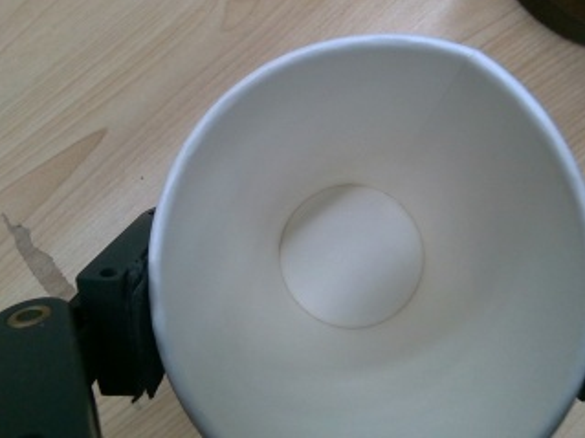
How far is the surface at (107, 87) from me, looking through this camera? Looks like 0.164 m.
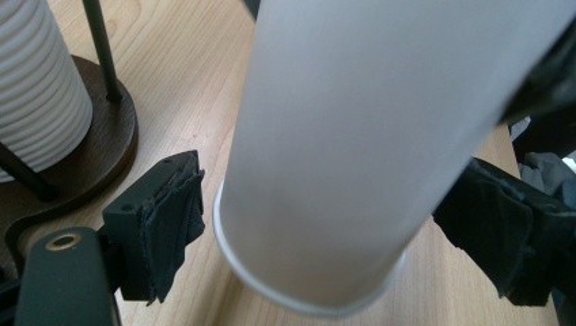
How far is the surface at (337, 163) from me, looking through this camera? Looks like 0.062 m.
